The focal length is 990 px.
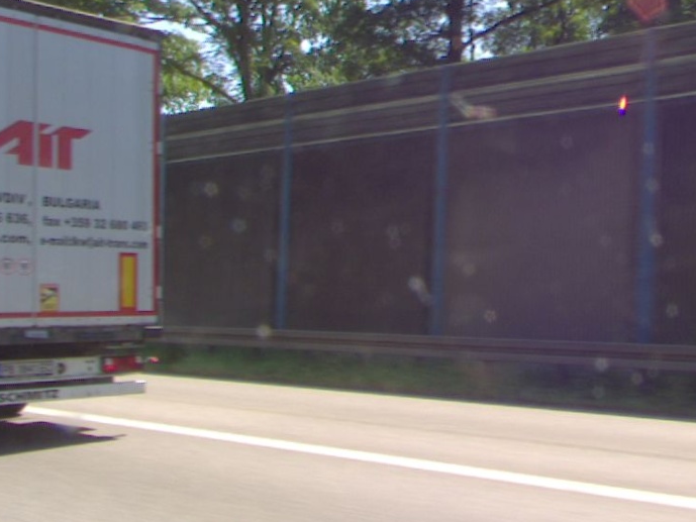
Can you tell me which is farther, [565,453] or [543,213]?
[543,213]

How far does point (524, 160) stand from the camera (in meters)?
15.2

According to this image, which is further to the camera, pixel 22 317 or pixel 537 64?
pixel 537 64

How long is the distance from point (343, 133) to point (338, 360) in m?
4.39

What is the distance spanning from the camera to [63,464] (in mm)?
9137

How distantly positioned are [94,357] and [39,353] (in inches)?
43.2

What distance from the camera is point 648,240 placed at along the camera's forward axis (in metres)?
13.5

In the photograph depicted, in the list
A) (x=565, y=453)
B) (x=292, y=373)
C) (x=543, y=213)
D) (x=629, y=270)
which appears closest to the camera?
(x=565, y=453)

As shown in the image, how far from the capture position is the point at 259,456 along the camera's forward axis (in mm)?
9138

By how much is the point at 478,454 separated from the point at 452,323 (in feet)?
24.1

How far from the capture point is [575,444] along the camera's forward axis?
921 centimetres

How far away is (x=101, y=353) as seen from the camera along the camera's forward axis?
1047cm

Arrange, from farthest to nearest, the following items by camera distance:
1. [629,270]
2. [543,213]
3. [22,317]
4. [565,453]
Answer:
[543,213], [629,270], [22,317], [565,453]

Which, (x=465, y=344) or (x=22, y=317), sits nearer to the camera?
(x=22, y=317)

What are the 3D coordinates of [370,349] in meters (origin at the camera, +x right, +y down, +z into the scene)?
(0.39, 1.32, 15.56)

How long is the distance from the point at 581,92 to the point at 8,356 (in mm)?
8238

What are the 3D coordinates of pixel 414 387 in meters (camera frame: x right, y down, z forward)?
(0.97, 1.72, 14.17)

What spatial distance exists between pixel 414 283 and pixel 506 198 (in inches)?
92.4

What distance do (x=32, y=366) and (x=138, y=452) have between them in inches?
104

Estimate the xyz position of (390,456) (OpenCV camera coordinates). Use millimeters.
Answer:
(395, 1665, 8885)

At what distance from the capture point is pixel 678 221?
13.0 metres

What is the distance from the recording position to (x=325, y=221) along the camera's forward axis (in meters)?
18.6

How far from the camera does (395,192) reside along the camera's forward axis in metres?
17.3
